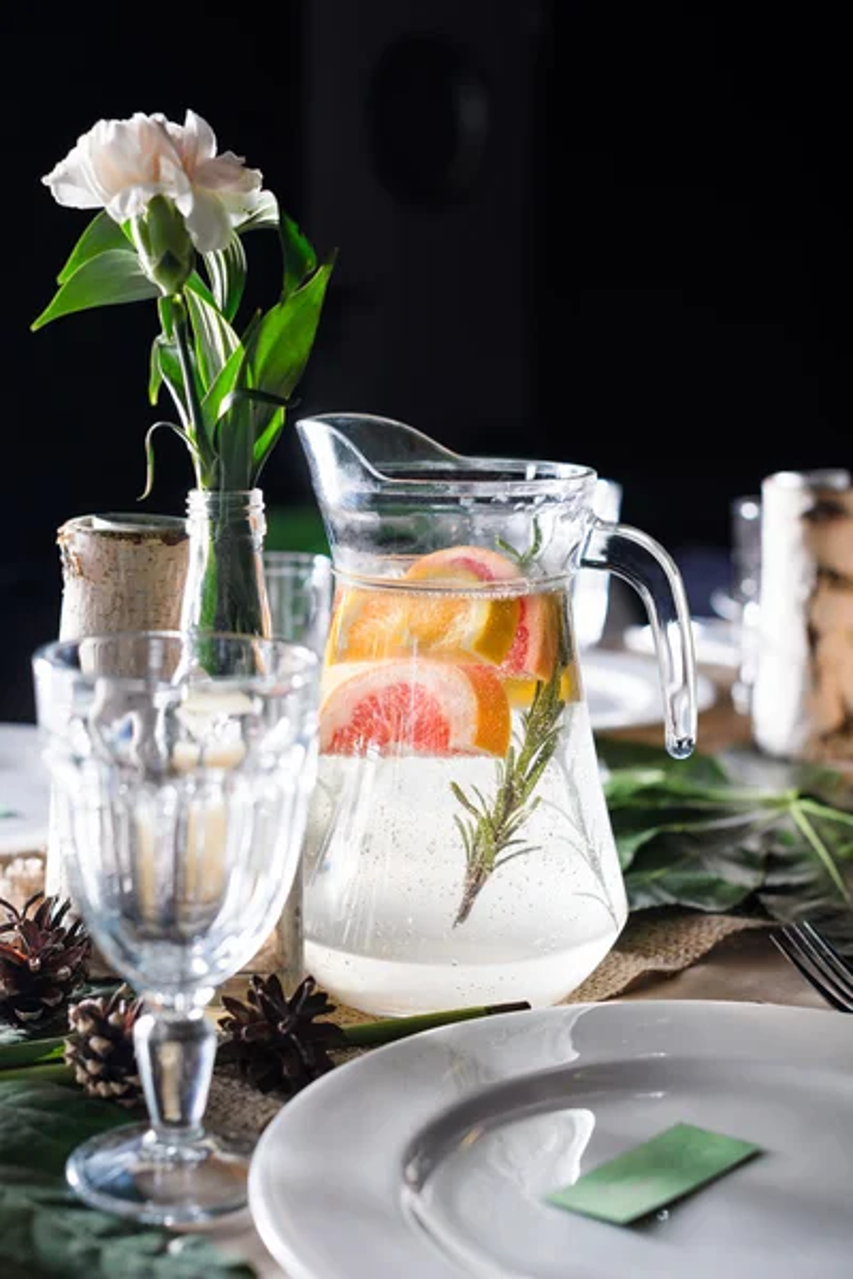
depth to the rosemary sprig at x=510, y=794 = 39.1in.
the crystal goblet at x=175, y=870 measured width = 2.8in.
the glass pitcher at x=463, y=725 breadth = 5.4in.
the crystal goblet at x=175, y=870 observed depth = 33.0in.
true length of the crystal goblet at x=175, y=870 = 7.2in.
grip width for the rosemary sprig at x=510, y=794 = 1.3in.
